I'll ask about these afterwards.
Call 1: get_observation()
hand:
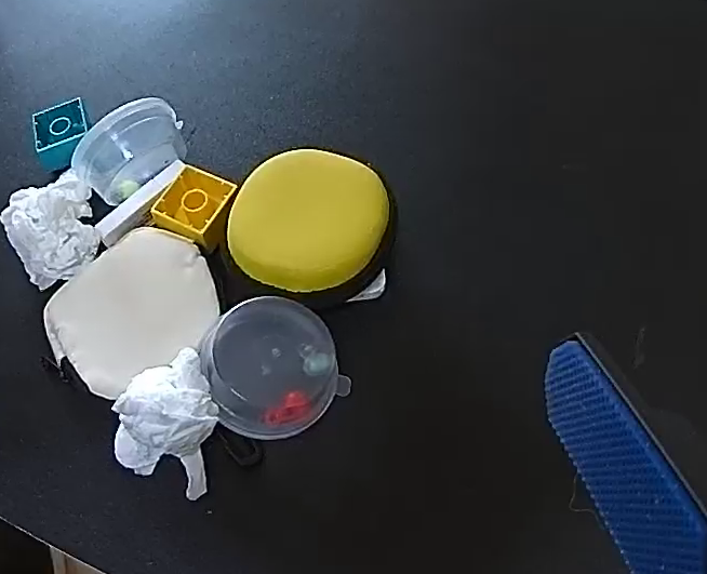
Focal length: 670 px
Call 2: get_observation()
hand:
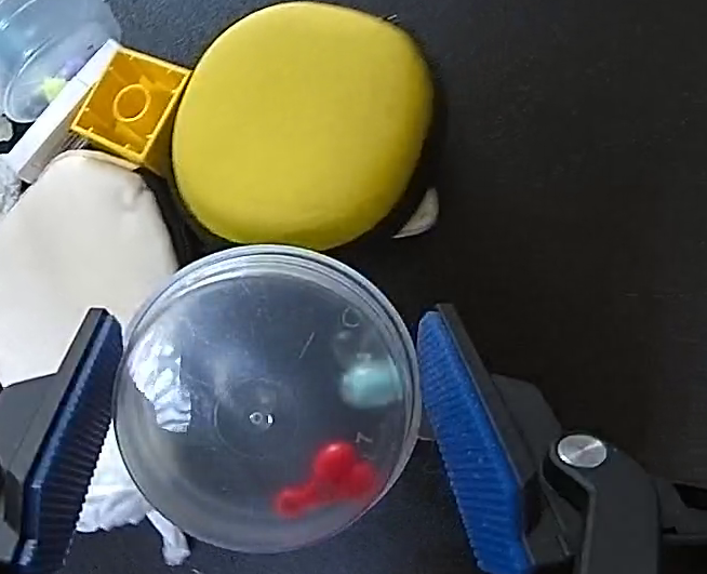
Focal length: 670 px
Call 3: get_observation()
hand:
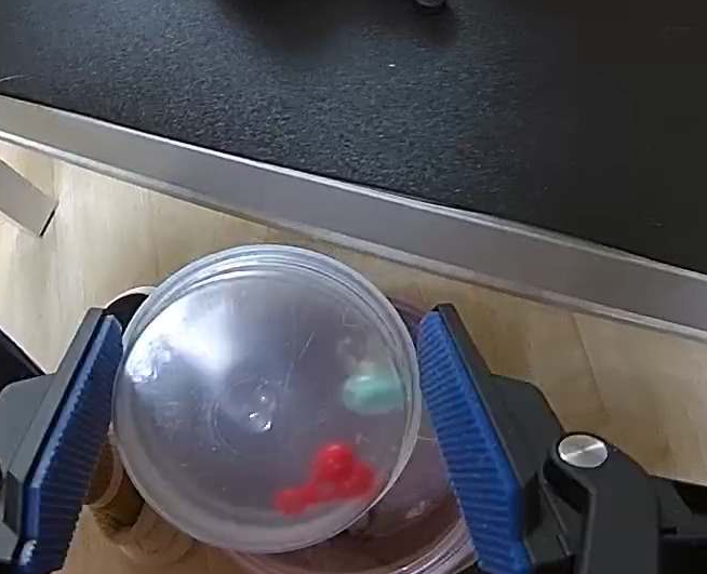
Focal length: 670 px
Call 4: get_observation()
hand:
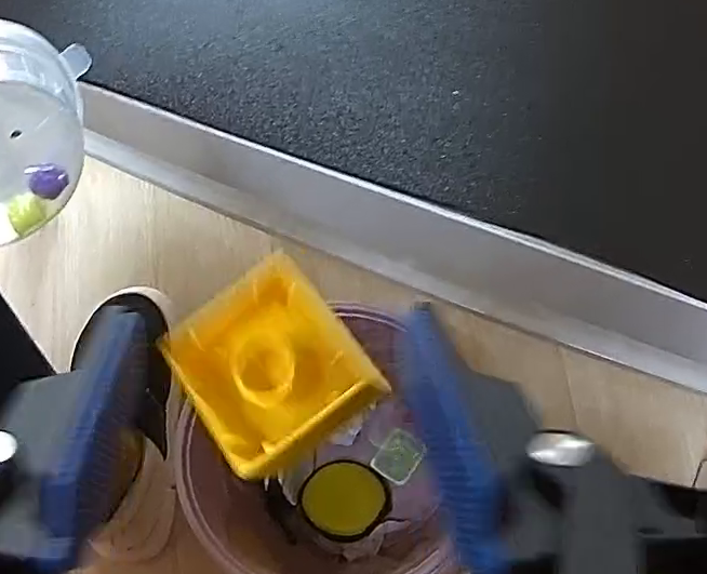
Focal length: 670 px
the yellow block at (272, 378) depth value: 11.4 cm
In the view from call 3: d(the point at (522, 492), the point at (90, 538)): 66.7 cm
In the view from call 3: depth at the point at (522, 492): 7.9 cm
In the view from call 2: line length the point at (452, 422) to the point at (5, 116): 19.8 cm
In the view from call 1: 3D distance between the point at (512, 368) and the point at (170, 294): 15.4 cm
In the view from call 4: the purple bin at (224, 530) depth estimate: 44.7 cm
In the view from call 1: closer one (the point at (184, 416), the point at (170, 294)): the point at (184, 416)
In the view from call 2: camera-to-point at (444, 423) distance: 10.7 cm
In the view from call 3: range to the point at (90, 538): 62.9 cm
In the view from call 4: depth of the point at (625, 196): 20.6 cm
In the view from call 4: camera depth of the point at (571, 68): 22.6 cm
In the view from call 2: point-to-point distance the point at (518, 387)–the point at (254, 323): 4.3 cm
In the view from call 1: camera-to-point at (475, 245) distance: 31.7 cm
